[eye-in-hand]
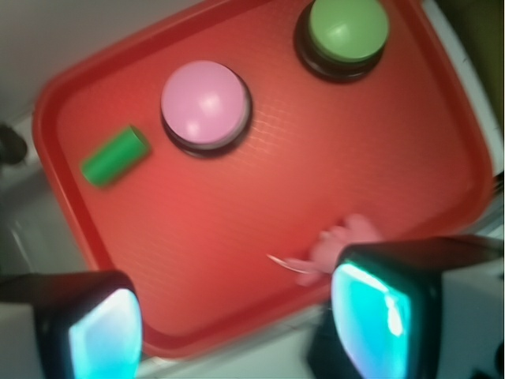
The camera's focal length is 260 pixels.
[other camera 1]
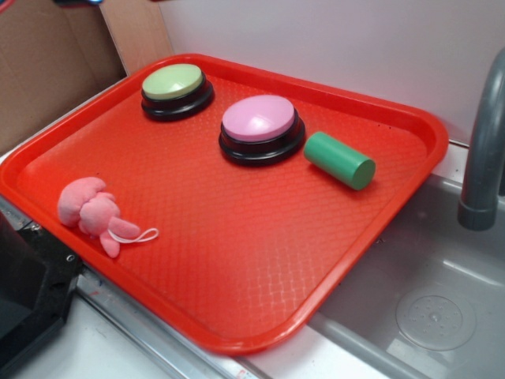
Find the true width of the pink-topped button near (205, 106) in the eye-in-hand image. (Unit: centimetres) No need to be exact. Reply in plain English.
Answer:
Roughly 8cm.
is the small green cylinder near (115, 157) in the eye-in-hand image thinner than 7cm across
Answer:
yes
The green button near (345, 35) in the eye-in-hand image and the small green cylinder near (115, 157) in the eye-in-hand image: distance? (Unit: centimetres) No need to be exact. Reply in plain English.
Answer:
Somewhere around 23cm.
